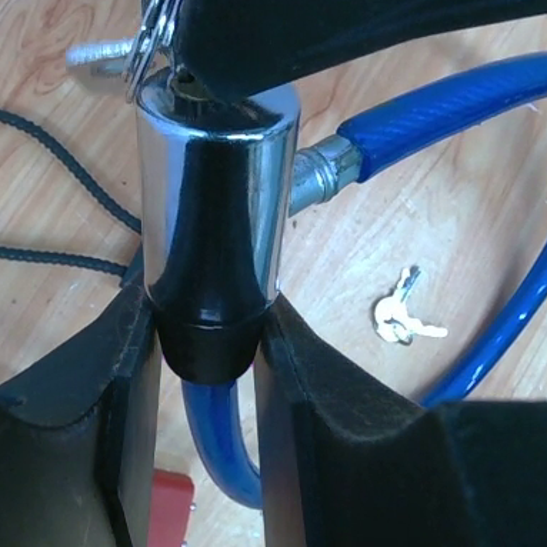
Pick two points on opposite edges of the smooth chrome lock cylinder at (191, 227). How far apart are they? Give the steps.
Physical span ≈ 2.3 cm
Edges: (143, 222), (280, 238)
Span in pixels = √((280 - 143)² + (238 - 222)²) = 138 px
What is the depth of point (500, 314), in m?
0.290
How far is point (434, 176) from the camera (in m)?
0.293
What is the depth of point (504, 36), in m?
0.298
